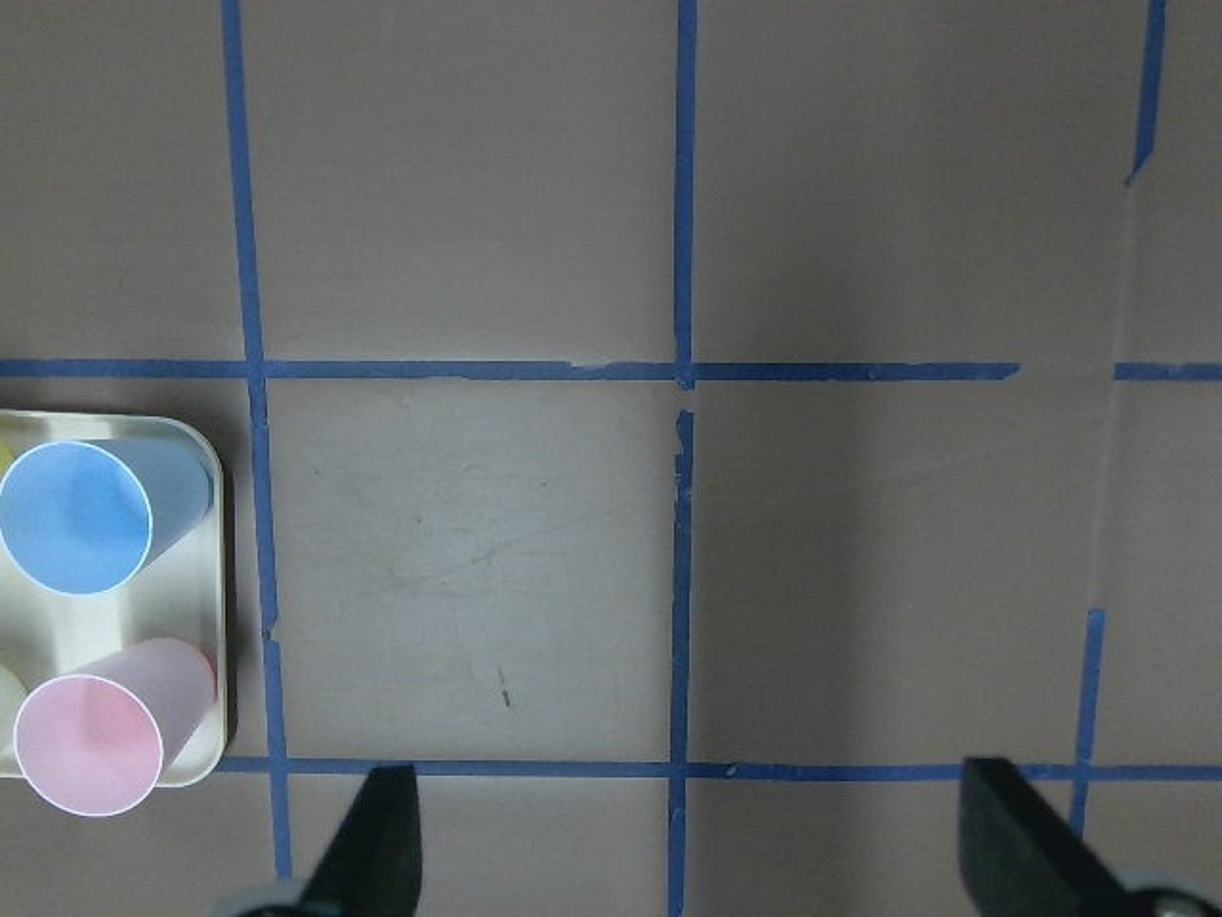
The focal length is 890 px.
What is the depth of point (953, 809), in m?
0.535
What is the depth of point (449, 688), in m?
0.529
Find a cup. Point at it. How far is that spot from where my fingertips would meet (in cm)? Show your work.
Where the fingertips would meet: pixel (685, 779), depth ~ 16.0 cm
Cup: pixel (100, 730), depth ~ 49.5 cm
Ahead = object depth - fingertip depth = 49.5 - 16.0 = 33.5 cm
Right of the fingertips ~ -30.2 cm
Down from the fingertips ~ 9.3 cm
Distance = sqrt(ahead**2 + right**2 + down**2) = sqrt(33.5**2 + (-30.2)**2 + 9.3**2) = 46.1 cm
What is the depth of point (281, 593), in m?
0.521
